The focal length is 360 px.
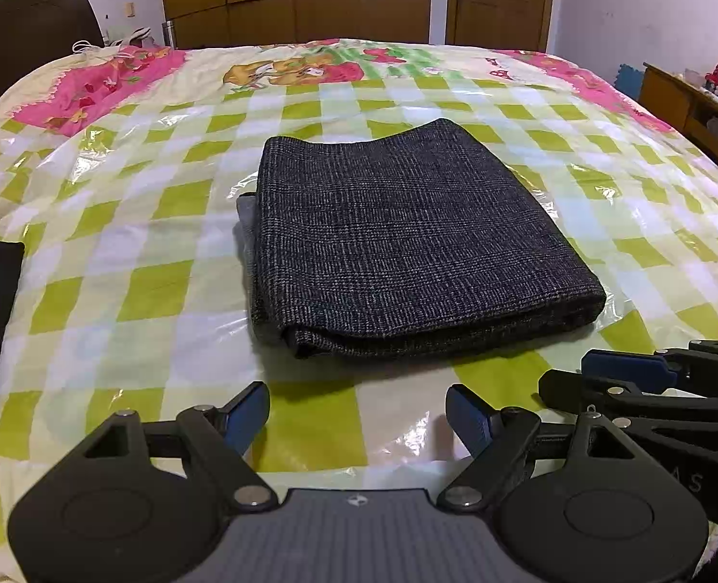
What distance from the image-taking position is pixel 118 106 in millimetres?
570

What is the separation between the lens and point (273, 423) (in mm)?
175

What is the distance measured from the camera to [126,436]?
0.237 ft

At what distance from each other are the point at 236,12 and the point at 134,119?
187.7cm

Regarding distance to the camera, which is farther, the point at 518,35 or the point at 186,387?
the point at 518,35

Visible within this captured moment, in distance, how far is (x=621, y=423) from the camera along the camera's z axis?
9.5 cm

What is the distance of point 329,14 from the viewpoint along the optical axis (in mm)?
1719

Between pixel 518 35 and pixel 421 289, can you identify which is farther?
pixel 518 35

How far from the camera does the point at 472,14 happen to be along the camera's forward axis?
205.7 centimetres

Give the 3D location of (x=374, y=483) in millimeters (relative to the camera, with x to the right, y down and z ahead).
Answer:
(8, 91, 152)

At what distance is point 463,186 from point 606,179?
244 mm

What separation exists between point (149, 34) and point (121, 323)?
1789 mm

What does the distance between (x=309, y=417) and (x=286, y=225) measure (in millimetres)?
116

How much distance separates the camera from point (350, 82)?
1.864 feet

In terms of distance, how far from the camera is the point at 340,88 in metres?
0.548

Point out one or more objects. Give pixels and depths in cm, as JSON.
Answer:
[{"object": "dark grey checked woven pants", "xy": [402, 240], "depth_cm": 23.4}, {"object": "green-and-white checked plastic-covered bedspread", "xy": [128, 285], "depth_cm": 24.4}]

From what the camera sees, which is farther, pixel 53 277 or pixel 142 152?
pixel 142 152

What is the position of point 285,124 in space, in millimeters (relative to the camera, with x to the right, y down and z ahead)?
(-98, -226, 440)
